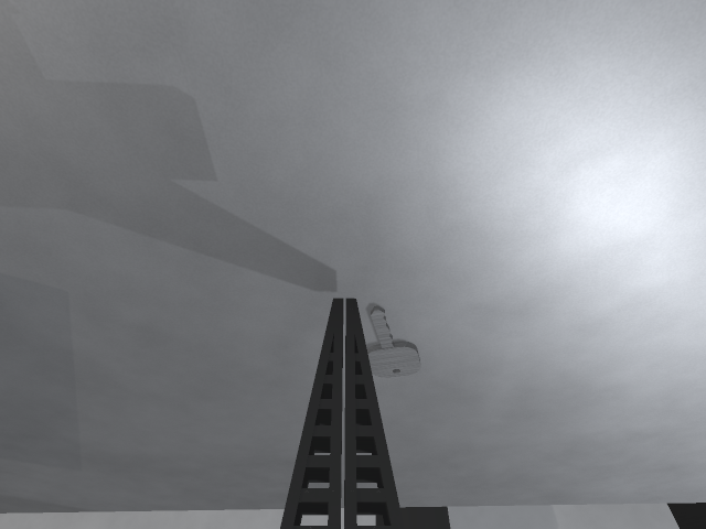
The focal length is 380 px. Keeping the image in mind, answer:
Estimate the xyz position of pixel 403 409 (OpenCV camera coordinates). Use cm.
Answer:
(3.0, 8.6, 22.6)

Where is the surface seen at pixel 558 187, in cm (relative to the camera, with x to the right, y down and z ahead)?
(6.6, -2.5, 12.3)

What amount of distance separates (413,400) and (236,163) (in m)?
0.16

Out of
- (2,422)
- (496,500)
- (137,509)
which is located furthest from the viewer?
(137,509)

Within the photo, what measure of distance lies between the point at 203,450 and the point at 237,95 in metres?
0.26

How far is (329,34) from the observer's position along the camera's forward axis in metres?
0.10

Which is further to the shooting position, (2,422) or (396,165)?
(2,422)

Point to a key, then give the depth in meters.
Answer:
(391,352), 0.181 meters

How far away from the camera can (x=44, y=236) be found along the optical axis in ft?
0.46

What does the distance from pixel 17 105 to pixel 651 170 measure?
188 millimetres

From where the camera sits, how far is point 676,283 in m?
0.15

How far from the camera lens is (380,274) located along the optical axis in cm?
15.1

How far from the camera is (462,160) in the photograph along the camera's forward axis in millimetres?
117

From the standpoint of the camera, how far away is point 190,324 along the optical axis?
0.17 metres

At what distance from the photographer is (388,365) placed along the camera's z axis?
0.19 meters

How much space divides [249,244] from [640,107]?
0.13m

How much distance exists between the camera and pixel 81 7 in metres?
0.09

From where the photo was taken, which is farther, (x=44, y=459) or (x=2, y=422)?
(x=44, y=459)
